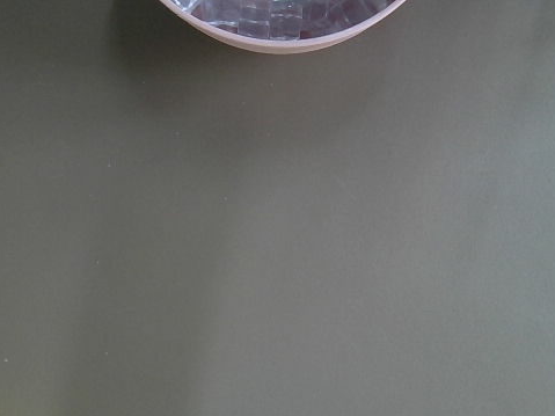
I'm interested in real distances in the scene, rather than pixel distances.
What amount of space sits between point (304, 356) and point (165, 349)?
3.94 inches

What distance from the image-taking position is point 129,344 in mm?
384

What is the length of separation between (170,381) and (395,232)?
0.638ft

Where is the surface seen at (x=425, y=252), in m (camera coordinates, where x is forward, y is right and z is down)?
(0.388, 0.107, 0.032)

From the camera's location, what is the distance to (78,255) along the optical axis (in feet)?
1.26

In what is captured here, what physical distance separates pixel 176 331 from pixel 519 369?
9.79 inches

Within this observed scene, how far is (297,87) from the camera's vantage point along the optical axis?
391 mm

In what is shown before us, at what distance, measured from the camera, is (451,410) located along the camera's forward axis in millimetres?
385

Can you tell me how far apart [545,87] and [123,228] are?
324 mm

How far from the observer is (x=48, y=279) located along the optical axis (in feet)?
1.26

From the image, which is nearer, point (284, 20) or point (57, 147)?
point (284, 20)

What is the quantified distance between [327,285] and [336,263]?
0.02 meters

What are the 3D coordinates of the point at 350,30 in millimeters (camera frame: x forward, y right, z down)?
(299, 41, -99)

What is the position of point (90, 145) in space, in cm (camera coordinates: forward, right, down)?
(38.8, -13.5, -4.5)

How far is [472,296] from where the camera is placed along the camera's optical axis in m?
0.39

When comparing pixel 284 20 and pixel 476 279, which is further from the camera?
pixel 476 279

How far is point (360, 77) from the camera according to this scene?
391mm

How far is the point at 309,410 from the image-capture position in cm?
38.4

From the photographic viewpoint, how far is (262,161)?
0.39 metres

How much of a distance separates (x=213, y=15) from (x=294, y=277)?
7.31 inches

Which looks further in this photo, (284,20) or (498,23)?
(498,23)
